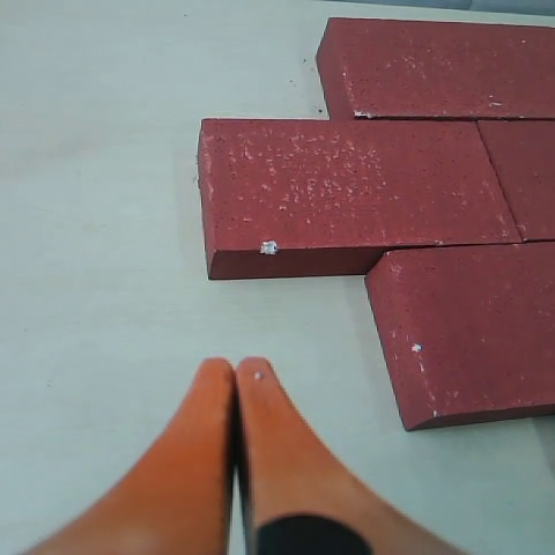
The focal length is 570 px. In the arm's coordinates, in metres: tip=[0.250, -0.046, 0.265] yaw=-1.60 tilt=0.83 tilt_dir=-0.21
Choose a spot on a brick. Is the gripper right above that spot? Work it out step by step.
Brick: at (488, 328)
Going straight down, the gripper lands at: (146, 490)
Gap right in the image ≈ 0.224 m
Gap up in the image ≈ 0.104 m
Image right, in the arm's axes = (cos(yaw), sin(yaw)) = (cos(-1.60), sin(-1.60)) = (-0.029, -1.000)
Image up, in the arm's axes = (-sin(yaw), cos(yaw)) = (1.000, -0.029)
Move = gap right × image right + gap up × image up = 0.224 × (-0.029, -1.000) + 0.104 × (1.000, -0.029) = (0.098, -0.227) m
Goal = tip + move = (0.250, -0.046) + (0.098, -0.227) = (0.348, -0.273) m
Length of the move = √(0.098² + (-0.227)²) = 0.247 m
Lined up (within 0.02 m)? 0.247 ≥ 0.02, so no
